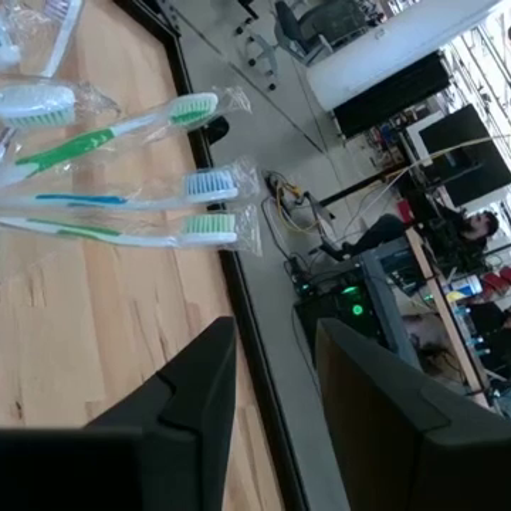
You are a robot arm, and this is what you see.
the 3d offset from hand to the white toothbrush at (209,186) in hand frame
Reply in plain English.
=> Should be 2.3cm to the left, 0.6cm up and 14.1cm forward.
